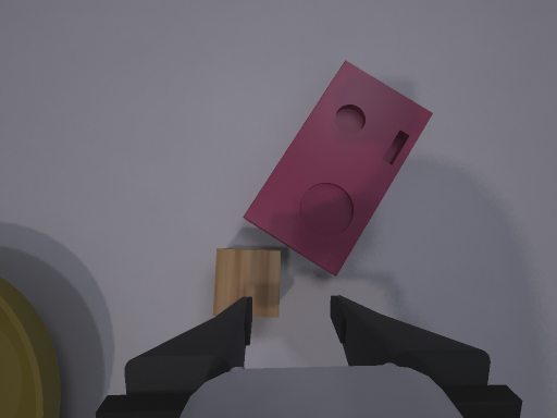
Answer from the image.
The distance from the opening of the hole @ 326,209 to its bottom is 0.4cm.
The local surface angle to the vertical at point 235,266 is 90°.
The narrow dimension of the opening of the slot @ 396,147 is 0.7cm.
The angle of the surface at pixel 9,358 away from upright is 90°.
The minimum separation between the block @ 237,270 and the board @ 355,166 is 0.5cm.
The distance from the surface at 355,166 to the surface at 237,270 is 10.0cm.
